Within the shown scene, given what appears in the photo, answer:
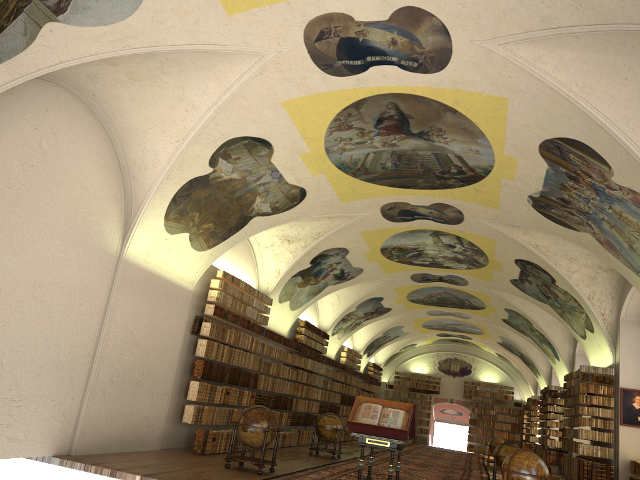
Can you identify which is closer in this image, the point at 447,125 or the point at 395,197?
the point at 447,125

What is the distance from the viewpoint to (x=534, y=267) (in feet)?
56.7

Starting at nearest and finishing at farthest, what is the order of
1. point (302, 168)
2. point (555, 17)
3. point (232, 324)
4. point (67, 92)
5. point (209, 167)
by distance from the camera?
point (555, 17), point (67, 92), point (209, 167), point (302, 168), point (232, 324)

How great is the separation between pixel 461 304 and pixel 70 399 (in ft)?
67.5

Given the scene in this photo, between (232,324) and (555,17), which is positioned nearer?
(555,17)

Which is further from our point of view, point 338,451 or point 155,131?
point 338,451

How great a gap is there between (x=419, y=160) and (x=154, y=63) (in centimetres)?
639

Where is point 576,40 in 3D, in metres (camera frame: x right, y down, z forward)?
(3.56, -2.92, 7.69)

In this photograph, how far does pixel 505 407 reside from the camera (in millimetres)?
39443

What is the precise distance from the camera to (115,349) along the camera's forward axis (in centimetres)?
1184

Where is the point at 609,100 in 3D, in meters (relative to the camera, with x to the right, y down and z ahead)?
(4.43, -2.31, 8.48)

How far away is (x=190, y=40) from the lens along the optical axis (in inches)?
351

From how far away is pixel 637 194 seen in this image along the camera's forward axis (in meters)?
9.67

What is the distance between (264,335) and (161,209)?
24.0 ft

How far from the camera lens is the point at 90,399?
440 inches

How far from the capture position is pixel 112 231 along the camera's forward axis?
1164 centimetres

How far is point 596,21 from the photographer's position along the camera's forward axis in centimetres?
703

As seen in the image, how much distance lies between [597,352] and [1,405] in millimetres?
16293

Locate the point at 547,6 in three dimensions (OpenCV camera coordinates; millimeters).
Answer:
(2971, -3198, 7248)

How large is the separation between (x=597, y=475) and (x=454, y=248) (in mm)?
7924

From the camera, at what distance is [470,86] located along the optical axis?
968 cm

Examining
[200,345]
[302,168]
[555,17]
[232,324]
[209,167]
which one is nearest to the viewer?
[555,17]

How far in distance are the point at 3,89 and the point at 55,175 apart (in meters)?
2.21
